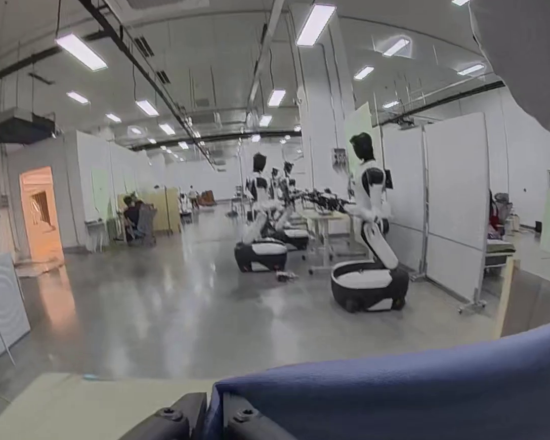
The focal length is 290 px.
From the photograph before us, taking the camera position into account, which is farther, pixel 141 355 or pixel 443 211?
pixel 443 211

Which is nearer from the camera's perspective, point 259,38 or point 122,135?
point 259,38

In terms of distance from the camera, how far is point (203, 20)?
5.354 meters

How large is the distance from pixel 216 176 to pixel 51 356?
6671 millimetres

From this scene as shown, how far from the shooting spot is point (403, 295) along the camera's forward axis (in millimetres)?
2412

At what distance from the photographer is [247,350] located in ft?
6.159

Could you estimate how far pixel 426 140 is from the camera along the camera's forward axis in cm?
302.2

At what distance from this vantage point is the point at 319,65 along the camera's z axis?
18.552 ft

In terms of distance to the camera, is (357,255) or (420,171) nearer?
(420,171)

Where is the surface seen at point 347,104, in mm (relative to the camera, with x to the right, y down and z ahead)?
(1578, -2428, 5766)

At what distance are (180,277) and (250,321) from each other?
1718 millimetres

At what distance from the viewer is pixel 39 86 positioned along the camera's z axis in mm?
5680

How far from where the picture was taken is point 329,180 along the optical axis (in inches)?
229.43

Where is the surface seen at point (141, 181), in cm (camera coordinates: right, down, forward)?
(-365.5, -118.0, 745.8)

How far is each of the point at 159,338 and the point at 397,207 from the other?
3354 mm

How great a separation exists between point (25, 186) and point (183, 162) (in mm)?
4447

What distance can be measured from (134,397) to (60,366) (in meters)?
1.384

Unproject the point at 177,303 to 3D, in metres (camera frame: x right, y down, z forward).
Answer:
(-1.010, 0.866, 2.795)

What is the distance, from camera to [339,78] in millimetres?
5699

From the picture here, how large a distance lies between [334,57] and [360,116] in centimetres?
287.3

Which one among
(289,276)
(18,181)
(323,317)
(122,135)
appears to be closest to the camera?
(323,317)

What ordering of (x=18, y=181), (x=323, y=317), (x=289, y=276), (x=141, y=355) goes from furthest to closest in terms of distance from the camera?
1. (x=18, y=181)
2. (x=289, y=276)
3. (x=323, y=317)
4. (x=141, y=355)

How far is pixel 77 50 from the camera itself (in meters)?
2.890
